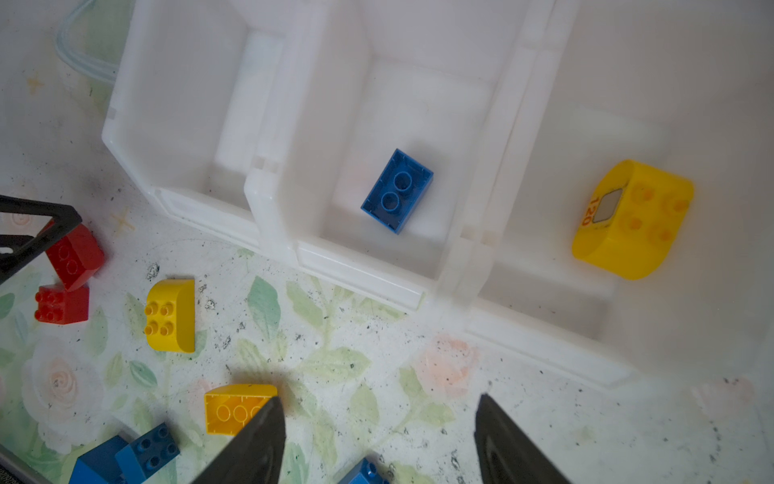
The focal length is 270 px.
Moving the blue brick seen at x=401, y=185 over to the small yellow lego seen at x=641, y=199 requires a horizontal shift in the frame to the right.
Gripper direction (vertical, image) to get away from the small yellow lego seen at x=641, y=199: down.
